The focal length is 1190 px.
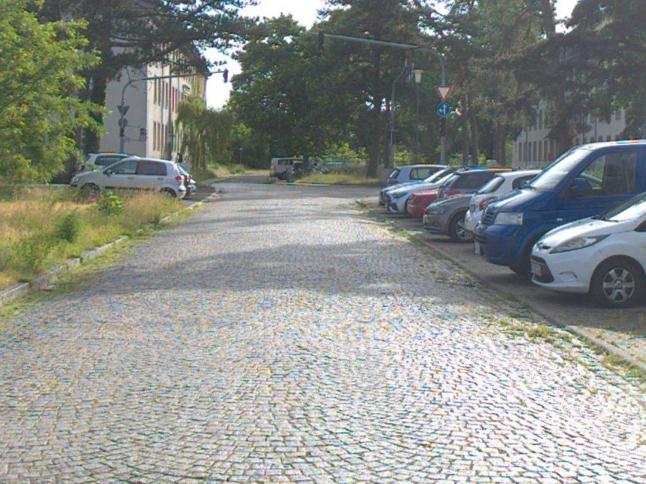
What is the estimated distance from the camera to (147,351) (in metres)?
9.78

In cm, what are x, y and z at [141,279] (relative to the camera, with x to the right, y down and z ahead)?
(-245, 47, 1625)

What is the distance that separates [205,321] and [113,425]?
469cm

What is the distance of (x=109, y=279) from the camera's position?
1647 centimetres

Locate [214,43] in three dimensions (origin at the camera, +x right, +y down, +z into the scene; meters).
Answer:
(-5.18, -9.06, 56.58)

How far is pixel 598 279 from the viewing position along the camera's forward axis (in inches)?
554

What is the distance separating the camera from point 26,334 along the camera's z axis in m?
10.9

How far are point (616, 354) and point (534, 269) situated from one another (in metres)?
4.48

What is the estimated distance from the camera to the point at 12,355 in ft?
32.2

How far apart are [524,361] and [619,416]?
1.98 metres

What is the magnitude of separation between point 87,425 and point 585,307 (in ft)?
27.6

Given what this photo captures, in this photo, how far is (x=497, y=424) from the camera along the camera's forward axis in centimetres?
713

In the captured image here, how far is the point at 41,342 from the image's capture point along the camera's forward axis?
10.4 metres

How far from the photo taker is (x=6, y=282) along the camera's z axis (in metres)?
14.2

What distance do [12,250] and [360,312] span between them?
20.3 feet

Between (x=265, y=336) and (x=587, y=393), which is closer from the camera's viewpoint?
(x=587, y=393)

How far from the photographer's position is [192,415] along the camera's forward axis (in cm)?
721

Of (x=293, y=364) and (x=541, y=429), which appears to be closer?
(x=541, y=429)

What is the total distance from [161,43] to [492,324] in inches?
1883

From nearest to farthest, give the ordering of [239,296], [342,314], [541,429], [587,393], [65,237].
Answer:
1. [541,429]
2. [587,393]
3. [342,314]
4. [239,296]
5. [65,237]

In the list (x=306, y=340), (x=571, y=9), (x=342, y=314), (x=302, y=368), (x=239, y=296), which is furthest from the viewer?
(x=571, y=9)

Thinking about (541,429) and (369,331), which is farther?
(369,331)

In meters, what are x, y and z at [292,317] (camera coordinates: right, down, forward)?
(-0.30, 0.73, 12.17)
